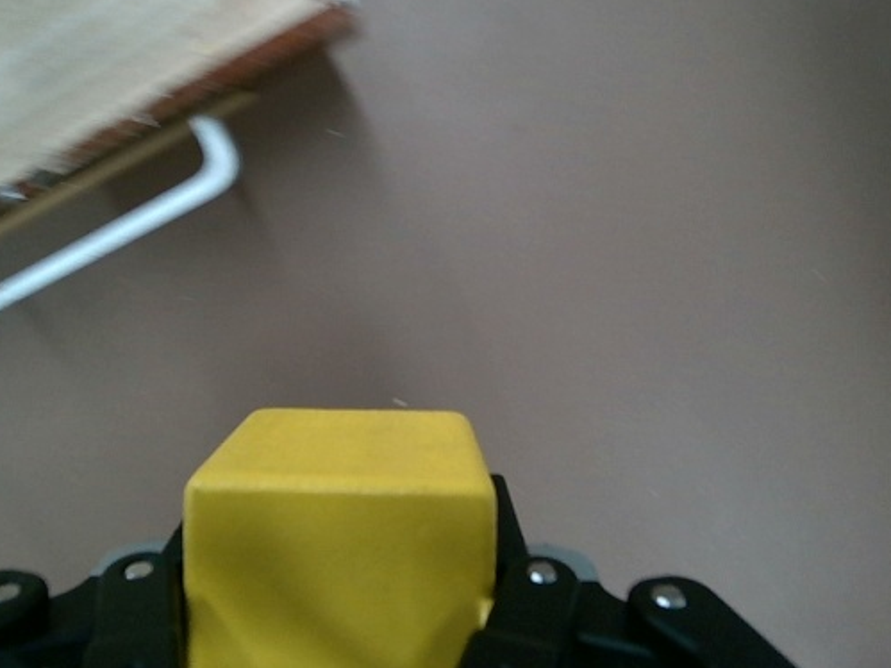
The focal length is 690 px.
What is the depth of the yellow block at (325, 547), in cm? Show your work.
Real span: about 5.0 cm
Edge pixels: (184, 547), (493, 547)
Span in the image = 493 - 184 = 309 px
Depth = focal length * real span / span in the image = 690 * 5.0 / 309 = 11.2 cm
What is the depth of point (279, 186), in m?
0.461
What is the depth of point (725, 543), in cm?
49.4
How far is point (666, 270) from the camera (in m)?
0.469
